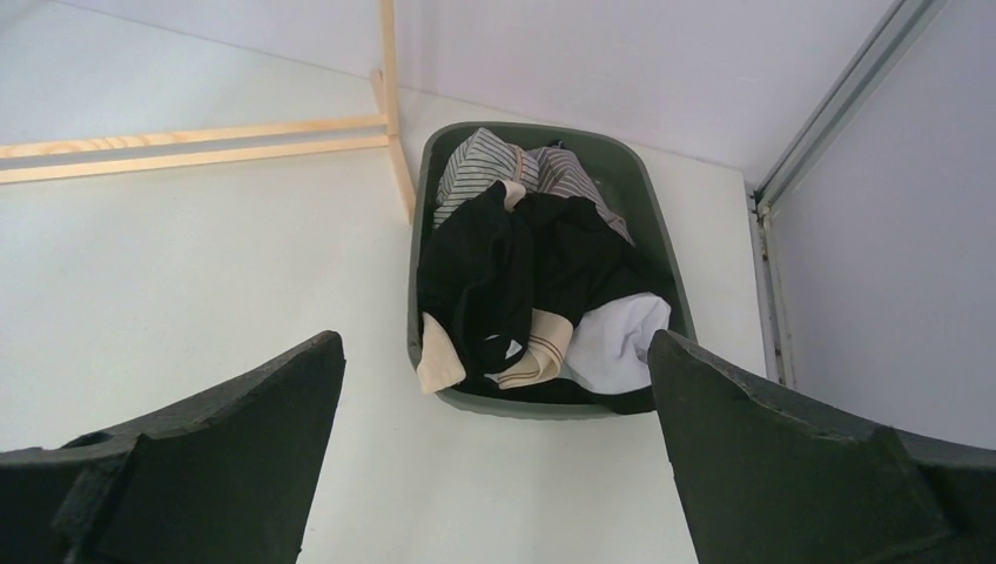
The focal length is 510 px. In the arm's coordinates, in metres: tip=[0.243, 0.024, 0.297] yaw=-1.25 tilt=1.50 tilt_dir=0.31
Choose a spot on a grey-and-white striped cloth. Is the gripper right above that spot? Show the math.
Grey-and-white striped cloth: at (565, 181)
Going straight down, the gripper lands at: (463, 519)
Gap right in the image ≈ 0.087 m
Gap up in the image ≈ 0.294 m
Image right, in the arm's axes = (cos(yaw), sin(yaw)) = (cos(-1.25), sin(-1.25)) = (0.315, -0.949)
Image up, in the arm's axes = (-sin(yaw), cos(yaw)) = (0.949, 0.315)
Move = gap right × image right + gap up × image up = 0.087 × (0.315, -0.949) + 0.294 × (0.949, 0.315) = (0.306, 0.010) m
Target = tip + move = (0.243, 0.024) + (0.306, 0.010) = (0.549, 0.034) m
Length of the move = √(0.306² + 0.010²) = 0.306 m
Lined up (within 0.02 m)? 0.306 ≥ 0.02, so no
